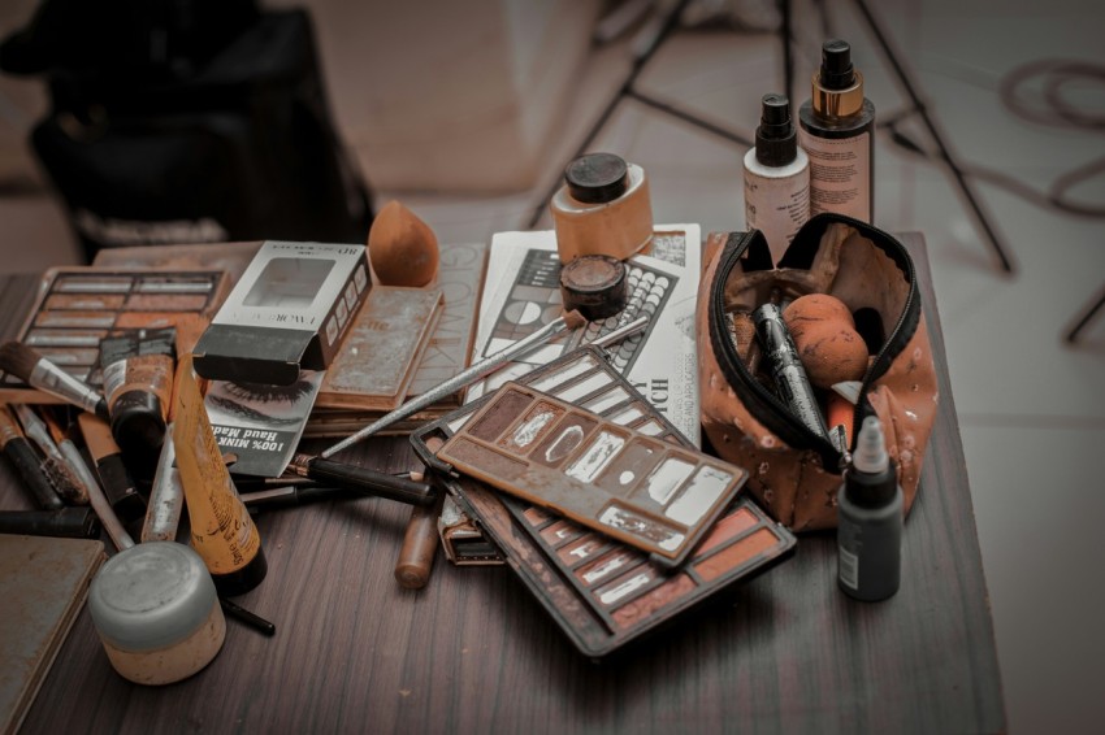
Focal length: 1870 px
The depth of the small bottle with black cap at [839, 137] is 110.5 cm.
For the makeup bag, the width is 17.2 cm.
The object referred to as the cosmetics box at [285, 313] is roughly 12.4 cm long.
The direct distance between the small bottle with black cap at [839, 137] and the cosmetics box at [285, 313] works out to 34.8 cm.
Along the camera's viewing axis, the cosmetics box at [285, 313] is 112.9 cm out.
The real-world width of the cosmetics box at [285, 313] is close to 7.7 cm.
The real width of the small bottle with black cap at [839, 137] is roughly 4.5 cm.
